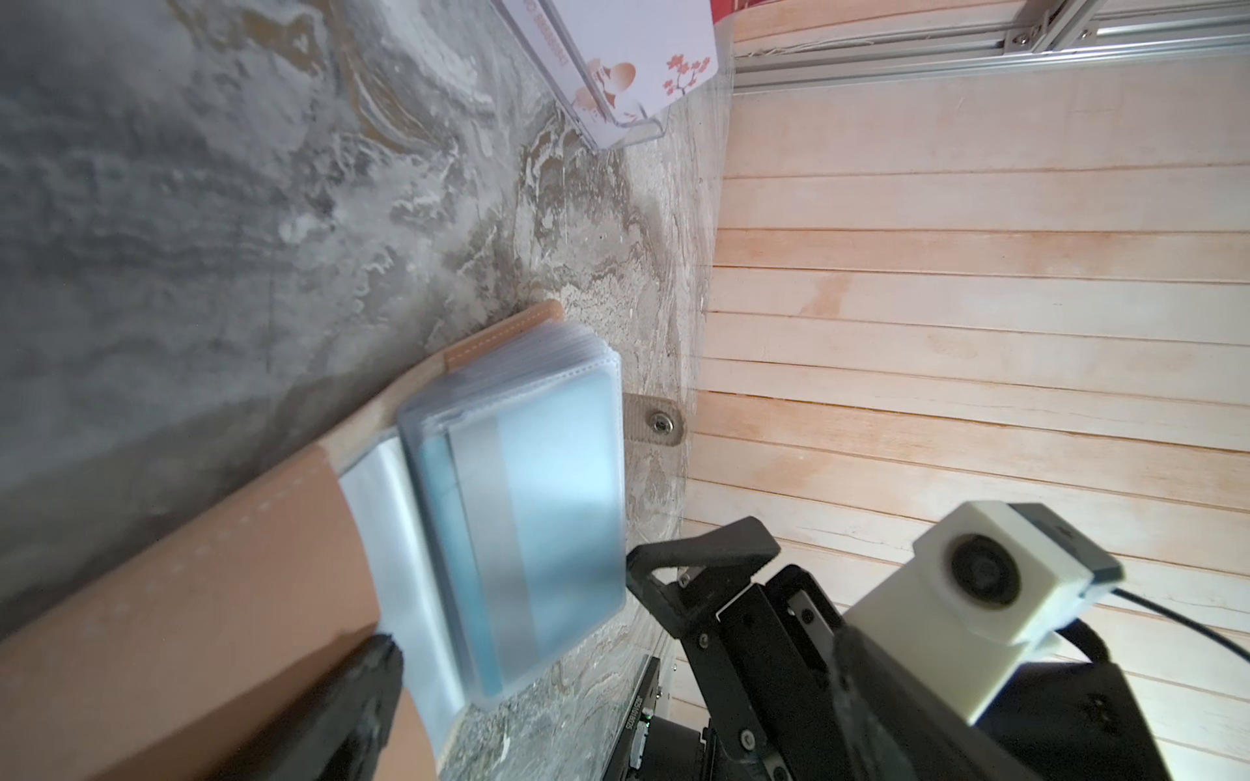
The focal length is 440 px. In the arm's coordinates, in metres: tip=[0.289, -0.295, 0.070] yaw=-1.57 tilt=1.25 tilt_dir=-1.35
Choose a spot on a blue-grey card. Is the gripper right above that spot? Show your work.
Blue-grey card: at (541, 500)
Spot straight below the gripper: (433, 608)
Gap right in the image ≈ 0.027 m
Gap up in the image ≈ 0.017 m
Image right, in the arm's axes = (cos(yaw), sin(yaw)) = (cos(-1.57), sin(-1.57)) = (0.001, -1.000)
Image up, in the arm's axes = (-sin(yaw), cos(yaw)) = (1.000, 0.001)
Move = gap right * image right + gap up * image up = 0.027 * (0.001, -1.000) + 0.017 * (1.000, 0.001) = (0.017, -0.027) m
Target = tip + move = (0.289, -0.295) + (0.017, -0.027) = (0.306, -0.322) m
Distance to move = sqrt(0.017^2 + (-0.027)^2) = 0.032 m
Lined up (within 0.02 m)? 0.032 >= 0.02, so no
